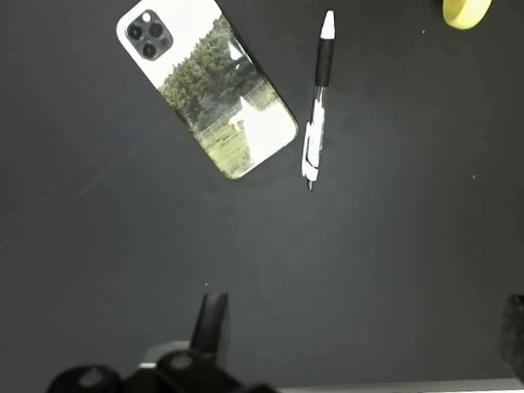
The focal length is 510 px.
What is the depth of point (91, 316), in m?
0.49
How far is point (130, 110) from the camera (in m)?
0.41
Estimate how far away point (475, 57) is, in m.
0.40
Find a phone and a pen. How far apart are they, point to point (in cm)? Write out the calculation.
Phone: at (176, 35), depth ≈ 38.2 cm
Pen: at (327, 32), depth ≈ 38.5 cm
Gap across the image ≈ 11.4 cm
Depth gap = 38.5 - 38.2 = 0.3 cm
Total distance = sqrt(gap across the image^2 + depth gap^2) = sqrt(11.4^2 + 0.3^2) = 11.4 cm
